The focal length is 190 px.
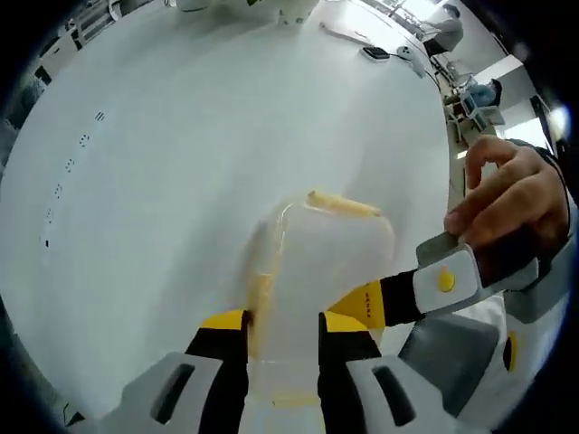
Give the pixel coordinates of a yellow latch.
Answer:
[343, 207]

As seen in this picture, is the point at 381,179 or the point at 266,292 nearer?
the point at 266,292

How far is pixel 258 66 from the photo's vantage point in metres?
0.211

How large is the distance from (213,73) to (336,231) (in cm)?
26.9

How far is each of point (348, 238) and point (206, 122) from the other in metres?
0.207

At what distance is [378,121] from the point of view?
253 mm

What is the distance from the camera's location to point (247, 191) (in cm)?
19.0

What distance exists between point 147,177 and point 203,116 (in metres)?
0.095

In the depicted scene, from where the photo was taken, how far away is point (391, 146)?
0.827ft

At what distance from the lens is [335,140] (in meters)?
0.225

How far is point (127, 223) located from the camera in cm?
15.3

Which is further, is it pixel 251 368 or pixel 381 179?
pixel 381 179

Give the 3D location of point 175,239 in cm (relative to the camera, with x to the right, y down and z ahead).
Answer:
(-11.1, 1.6, 16.7)

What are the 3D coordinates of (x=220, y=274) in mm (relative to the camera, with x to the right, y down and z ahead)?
(-66, 50, 175)

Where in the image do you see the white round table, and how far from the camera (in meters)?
(181, 136), 0.177 meters

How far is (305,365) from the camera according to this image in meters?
0.180

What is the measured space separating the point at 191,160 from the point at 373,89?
329 mm

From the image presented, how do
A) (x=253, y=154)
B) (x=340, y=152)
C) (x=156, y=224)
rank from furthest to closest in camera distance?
(x=340, y=152) > (x=253, y=154) > (x=156, y=224)

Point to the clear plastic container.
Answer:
(318, 262)

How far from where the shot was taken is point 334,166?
219 mm
